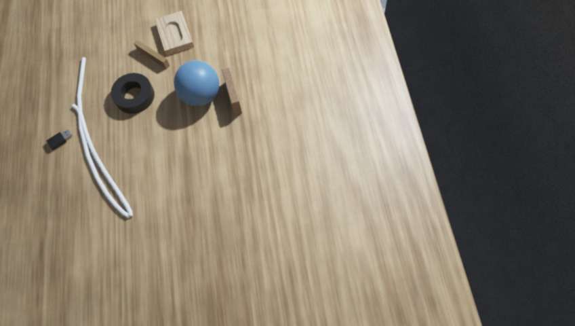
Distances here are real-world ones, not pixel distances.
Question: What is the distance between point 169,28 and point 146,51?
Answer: 6.0 centimetres

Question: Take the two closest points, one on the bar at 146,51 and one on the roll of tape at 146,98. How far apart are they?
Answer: 3.5 centimetres

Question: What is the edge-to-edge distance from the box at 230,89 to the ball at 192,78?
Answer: 0.8 centimetres

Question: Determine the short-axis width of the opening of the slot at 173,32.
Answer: 2.3 centimetres

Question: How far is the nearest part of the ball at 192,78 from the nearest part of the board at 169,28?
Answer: 6.1 centimetres

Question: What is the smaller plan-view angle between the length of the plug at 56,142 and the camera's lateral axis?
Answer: 37 degrees

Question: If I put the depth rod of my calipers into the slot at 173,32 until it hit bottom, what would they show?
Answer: 0.5 centimetres

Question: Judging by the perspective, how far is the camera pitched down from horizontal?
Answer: 66 degrees

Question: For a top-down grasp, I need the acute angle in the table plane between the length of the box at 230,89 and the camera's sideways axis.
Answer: 74 degrees

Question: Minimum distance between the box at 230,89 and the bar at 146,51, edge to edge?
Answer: 9.7 centimetres

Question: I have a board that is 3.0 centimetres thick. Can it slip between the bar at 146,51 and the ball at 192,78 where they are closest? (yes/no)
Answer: Yes

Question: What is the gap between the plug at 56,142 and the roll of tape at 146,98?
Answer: 7.8 centimetres

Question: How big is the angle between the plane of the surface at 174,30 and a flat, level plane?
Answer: 0 degrees

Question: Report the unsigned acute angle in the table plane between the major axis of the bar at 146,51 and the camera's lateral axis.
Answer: 36 degrees

